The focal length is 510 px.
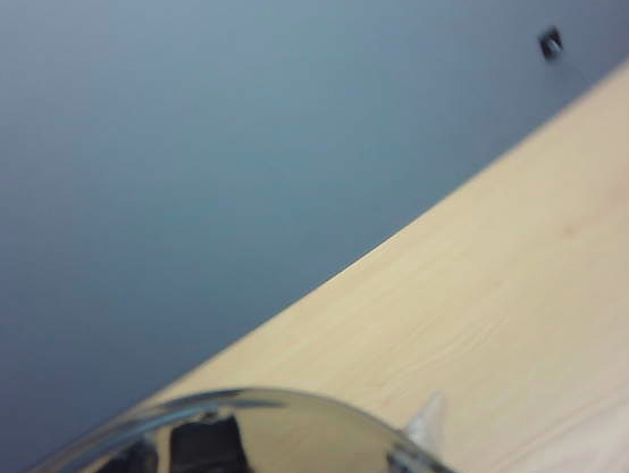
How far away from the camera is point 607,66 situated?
6.251 ft

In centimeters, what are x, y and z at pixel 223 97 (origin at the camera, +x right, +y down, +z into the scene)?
(-22.6, -34.4, 128.5)

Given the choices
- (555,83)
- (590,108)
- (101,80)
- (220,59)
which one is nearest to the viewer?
(590,108)

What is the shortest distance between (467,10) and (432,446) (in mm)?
1483

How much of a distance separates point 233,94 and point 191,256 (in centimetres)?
42.7

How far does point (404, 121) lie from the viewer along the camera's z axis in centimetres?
156.7

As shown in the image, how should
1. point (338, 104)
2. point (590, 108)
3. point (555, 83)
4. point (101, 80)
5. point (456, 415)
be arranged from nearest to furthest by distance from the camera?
1. point (456, 415)
2. point (590, 108)
3. point (101, 80)
4. point (338, 104)
5. point (555, 83)

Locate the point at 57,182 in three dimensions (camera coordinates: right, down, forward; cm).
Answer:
(-57.9, -12.1, 117.3)

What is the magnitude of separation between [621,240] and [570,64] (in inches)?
62.60

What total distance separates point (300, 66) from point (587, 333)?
1107mm

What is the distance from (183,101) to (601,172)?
953 mm

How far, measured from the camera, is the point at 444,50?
156.8 cm

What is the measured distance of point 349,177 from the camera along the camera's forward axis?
4.975ft

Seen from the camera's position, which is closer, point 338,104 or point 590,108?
point 590,108

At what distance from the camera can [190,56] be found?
122.3cm

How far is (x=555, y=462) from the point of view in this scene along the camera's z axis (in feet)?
1.150

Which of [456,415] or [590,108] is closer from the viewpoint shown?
[456,415]

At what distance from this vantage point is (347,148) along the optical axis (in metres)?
1.491

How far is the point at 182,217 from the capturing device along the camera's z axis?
1316 millimetres

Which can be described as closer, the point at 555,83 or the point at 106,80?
the point at 106,80

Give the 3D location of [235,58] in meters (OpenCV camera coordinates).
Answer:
(-0.193, -0.435, 1.274)

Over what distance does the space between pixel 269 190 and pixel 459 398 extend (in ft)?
3.417

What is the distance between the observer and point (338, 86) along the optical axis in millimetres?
1430
